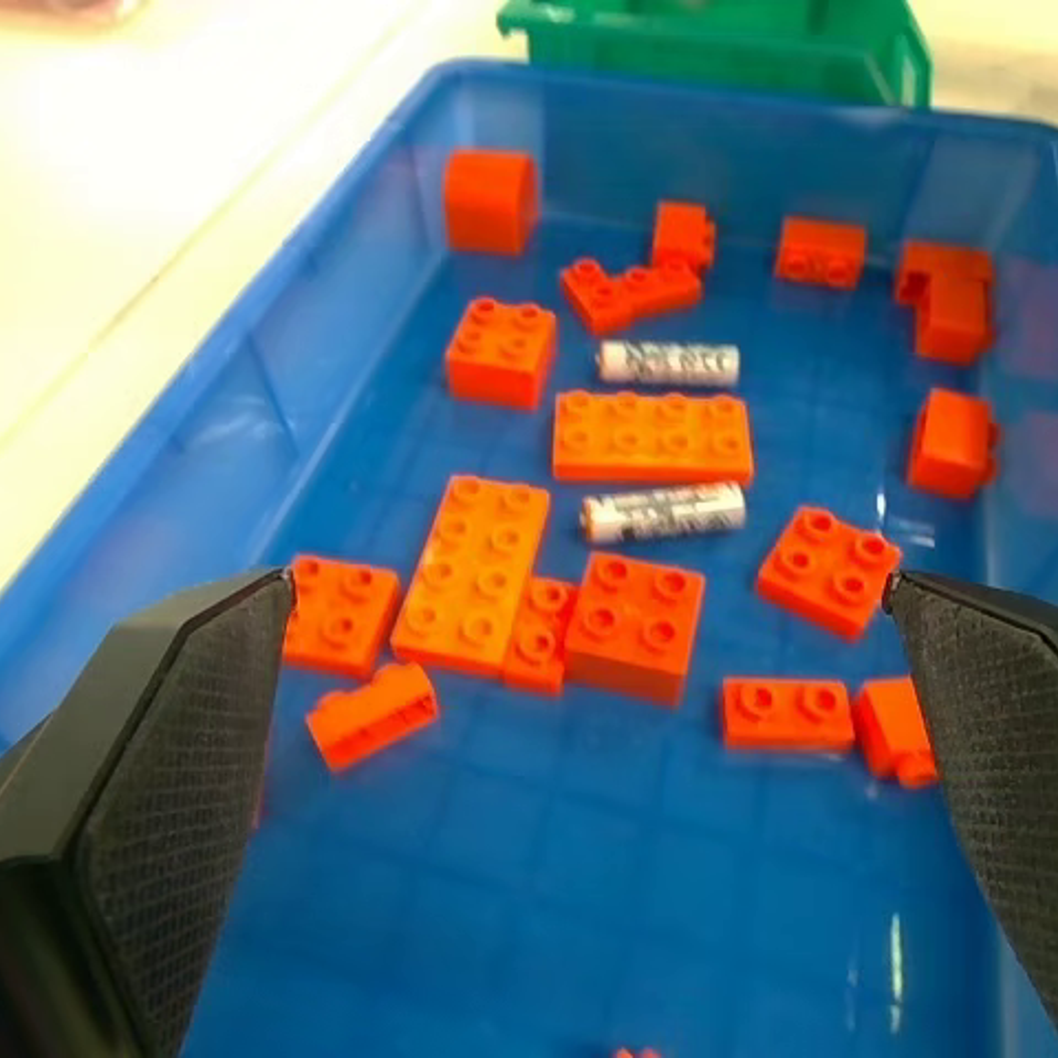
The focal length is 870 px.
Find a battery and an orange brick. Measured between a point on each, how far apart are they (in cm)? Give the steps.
Battery: at (695, 508), depth ≈ 24.6 cm
Orange brick: at (455, 622), depth ≈ 22.7 cm
Difference in the image plane ≈ 7.3 cm
Depth difference = 24.6 − 22.7 = 1.9 cm
Straight-line distance = √(difference in the image plane² + depth difference²) = √(7.3² + 1.9²) = 7.5 cm
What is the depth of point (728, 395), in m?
0.288
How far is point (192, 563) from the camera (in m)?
0.223
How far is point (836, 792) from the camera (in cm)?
20.5
